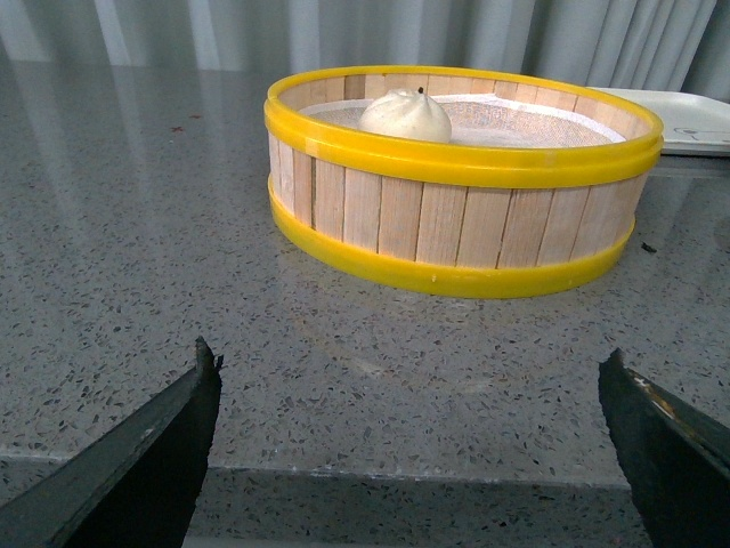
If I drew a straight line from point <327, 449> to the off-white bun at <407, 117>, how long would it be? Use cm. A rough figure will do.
19 cm.
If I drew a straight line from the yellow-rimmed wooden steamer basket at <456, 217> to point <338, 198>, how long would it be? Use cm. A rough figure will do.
5 cm.
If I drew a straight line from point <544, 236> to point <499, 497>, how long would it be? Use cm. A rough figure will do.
11 cm.
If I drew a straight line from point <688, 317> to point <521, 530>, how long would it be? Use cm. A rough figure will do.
13 cm.
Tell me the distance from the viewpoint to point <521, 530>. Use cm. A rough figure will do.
14 cm.
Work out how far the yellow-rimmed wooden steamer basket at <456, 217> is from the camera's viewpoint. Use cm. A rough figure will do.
19 cm.
